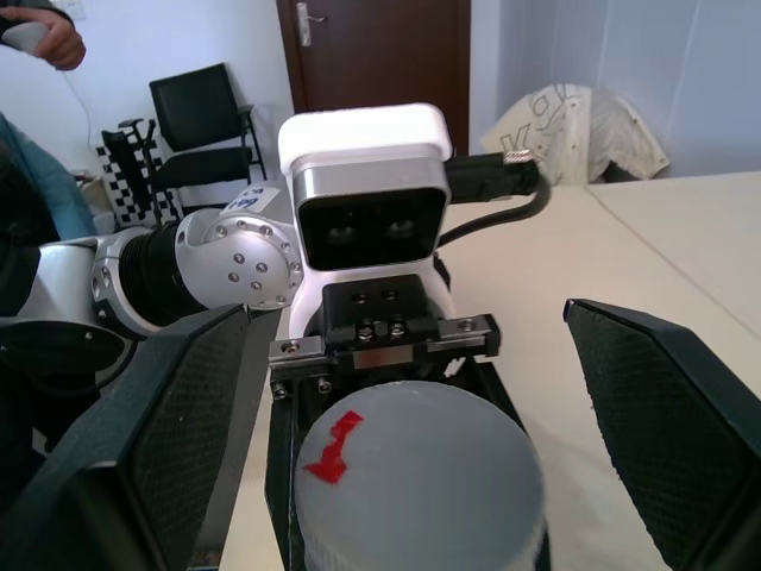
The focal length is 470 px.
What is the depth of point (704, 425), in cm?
6.1
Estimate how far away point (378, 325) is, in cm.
14.6
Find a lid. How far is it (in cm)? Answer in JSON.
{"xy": [416, 476], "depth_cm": 8.5}
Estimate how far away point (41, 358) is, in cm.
25.0
